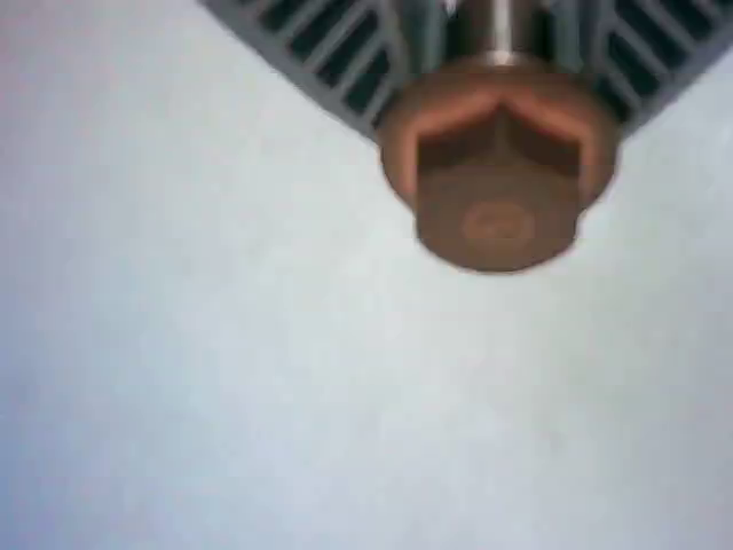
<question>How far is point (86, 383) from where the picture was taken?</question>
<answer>0.176 m.</answer>
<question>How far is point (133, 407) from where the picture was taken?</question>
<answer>0.185 m.</answer>
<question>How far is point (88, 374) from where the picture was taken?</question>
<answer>0.174 m.</answer>
